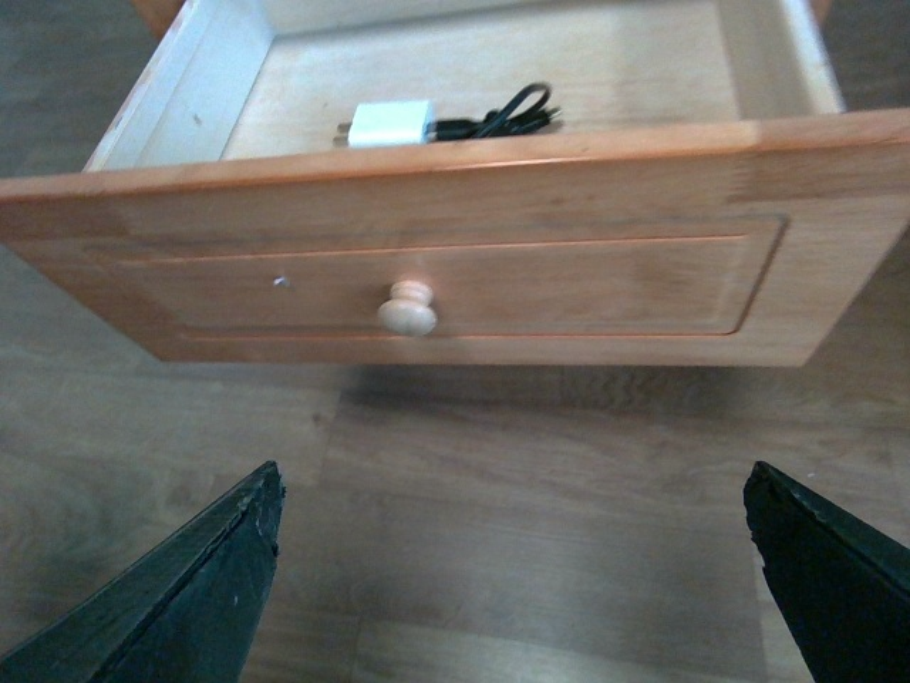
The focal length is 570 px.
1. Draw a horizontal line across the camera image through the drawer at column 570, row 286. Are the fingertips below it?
yes
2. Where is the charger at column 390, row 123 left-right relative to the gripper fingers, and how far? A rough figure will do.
left: 5 cm
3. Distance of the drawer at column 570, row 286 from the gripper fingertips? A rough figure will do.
about 15 cm
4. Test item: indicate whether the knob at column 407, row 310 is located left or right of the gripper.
left
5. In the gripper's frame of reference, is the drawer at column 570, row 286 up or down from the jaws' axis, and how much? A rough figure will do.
down: 3 cm
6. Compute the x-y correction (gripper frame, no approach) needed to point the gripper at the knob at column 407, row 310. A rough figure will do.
left: 3 cm and down: 4 cm
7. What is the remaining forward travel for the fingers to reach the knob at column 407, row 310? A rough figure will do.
about 14 cm
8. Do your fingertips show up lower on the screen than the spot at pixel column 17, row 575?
no
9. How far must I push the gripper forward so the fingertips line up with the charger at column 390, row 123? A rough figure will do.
about 29 cm
